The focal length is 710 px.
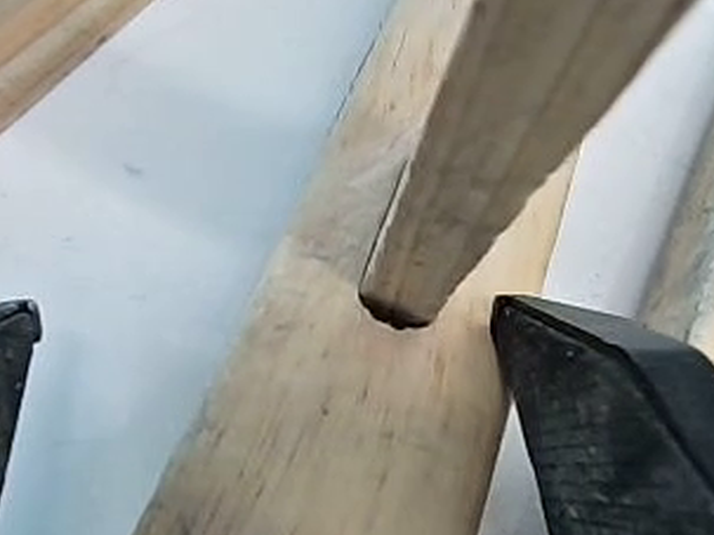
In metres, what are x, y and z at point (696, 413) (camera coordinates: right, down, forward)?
(0.029, 0.013, 0.066)

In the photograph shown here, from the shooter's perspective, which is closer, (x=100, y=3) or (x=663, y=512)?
(x=663, y=512)

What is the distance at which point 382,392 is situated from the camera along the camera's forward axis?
9.4 centimetres

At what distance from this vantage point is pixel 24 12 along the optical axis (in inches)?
4.84

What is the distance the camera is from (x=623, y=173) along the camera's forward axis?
0.148m

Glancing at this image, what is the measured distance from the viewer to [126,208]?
12.2 cm

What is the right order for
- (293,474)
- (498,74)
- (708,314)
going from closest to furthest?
1. (498,74)
2. (293,474)
3. (708,314)

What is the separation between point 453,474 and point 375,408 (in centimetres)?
1.3

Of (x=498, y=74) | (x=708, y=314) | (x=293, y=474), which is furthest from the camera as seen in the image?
(x=708, y=314)

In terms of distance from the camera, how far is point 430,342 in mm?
97

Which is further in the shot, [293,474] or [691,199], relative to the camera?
[691,199]

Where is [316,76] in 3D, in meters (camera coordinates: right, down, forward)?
(-0.008, -0.038, 0.145)

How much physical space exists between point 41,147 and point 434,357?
8.2cm

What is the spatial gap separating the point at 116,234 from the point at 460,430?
6.6 centimetres

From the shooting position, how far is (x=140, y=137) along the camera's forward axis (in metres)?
0.131

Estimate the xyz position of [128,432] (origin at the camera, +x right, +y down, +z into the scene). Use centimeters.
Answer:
(-3.5, 2.5, 10.5)

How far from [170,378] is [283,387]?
0.087 ft

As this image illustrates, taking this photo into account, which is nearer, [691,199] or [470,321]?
[470,321]

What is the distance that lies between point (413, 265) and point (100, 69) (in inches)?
3.40

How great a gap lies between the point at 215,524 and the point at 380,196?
0.181ft

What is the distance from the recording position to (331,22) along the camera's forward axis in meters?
0.153

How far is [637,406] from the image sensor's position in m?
0.069

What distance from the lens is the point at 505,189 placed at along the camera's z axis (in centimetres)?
6.5
